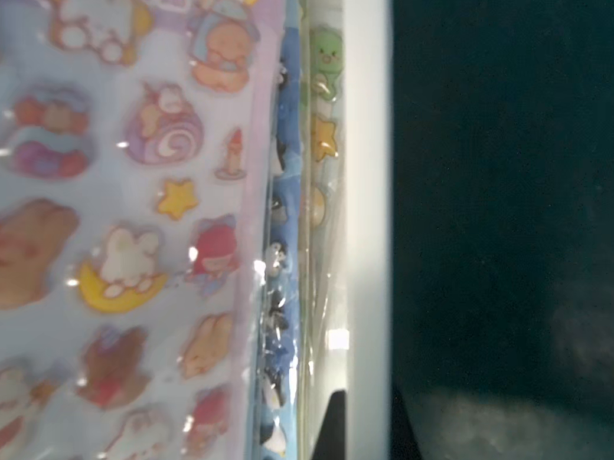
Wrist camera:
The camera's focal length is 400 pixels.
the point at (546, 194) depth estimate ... 102 mm
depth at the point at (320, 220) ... 122 mm
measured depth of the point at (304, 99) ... 114 mm
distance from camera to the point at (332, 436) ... 82 mm
